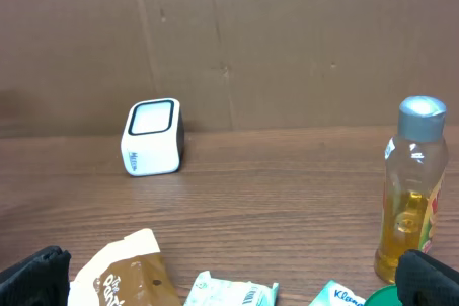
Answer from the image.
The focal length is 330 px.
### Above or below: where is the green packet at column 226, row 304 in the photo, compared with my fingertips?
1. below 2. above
1.

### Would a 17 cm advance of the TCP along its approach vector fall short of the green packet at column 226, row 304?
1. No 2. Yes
1.

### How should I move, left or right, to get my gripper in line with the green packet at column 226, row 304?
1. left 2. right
1.

